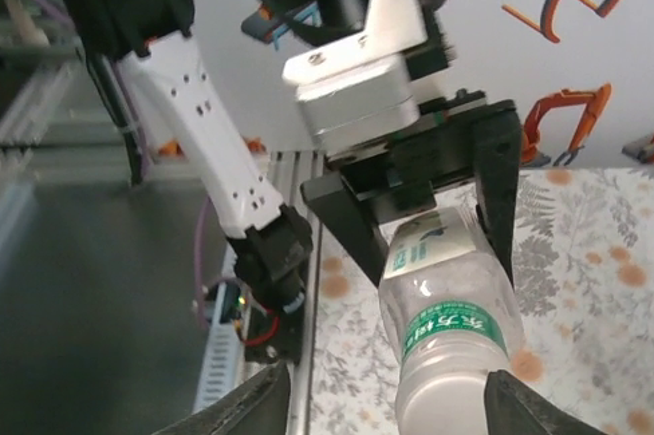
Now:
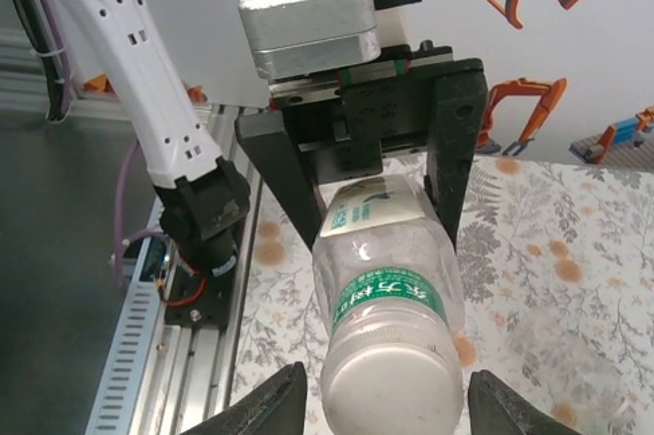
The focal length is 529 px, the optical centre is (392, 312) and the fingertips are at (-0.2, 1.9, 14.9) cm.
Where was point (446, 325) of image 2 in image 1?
[504, 351]
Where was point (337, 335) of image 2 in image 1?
[406, 367]
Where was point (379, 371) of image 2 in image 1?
[446, 398]
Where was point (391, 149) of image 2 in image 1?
[441, 185]
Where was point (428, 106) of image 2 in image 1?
[469, 146]
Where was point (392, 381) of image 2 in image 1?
[458, 406]
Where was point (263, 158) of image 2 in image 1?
[326, 214]
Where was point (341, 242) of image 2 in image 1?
[403, 282]
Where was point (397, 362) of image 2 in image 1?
[461, 388]
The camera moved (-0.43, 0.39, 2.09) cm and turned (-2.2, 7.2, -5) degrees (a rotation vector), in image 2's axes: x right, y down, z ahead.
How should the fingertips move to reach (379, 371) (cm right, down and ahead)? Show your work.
Same point in image 1: (446, 398)
Lens distortion: small
With the camera's turn undone = (446, 398) rotated by (2.2, -7.2, 5) degrees = (373, 378)
Disparity in y = 378 - 371 = 7 px, too small to triangulate
Depth ≈ 14.0 cm
Right of the camera = (x - centre x) · depth / focal length = (379 - 392) · 14.0 / 529 = -0.3 cm
Down from the camera = (y - centre y) · depth / focal length = (371 - 312) · 14.0 / 529 = 1.6 cm
From the fingertips = (right, down, depth) - fingertips = (-0.3, 1.6, 14.0) - (-0.2, 1.9, 14.9) = (-0.1, -0.3, -0.9) cm
Between the fingers? yes
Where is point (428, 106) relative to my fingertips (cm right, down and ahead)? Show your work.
Same point in image 1: (469, 146)
Lens distortion: small
With the camera's turn undone = (469, 146) rotated by (2.2, -7.2, 5) degrees = (418, 130)
Disparity in y = 130 - 106 = 24 px
Pixels from centre = 130 - 312 = -182 px
Depth = (focal length · move down - pixels from centre · move ahead) / disparity = (529 · 0.39 - (-182) · 2.09) / 24 = (206.31 - (-380.38)) / 24 = 586.69 / 24 = 24.4 cm
Right of the camera = (x - centre x) · depth / focal length = (428 - 392) · 24.4 / 529 = 1.7 cm
Down from the camera = (y - centre y) · depth / focal length = (106 - 312) · 24.4 / 529 = -9.5 cm
From the fingertips = (right, down, depth) - fingertips = (1.7, -9.5, 24.4) - (-0.2, 1.9, 14.9) = (1.9, -11.4, 9.5) cm
Between the fingers? no
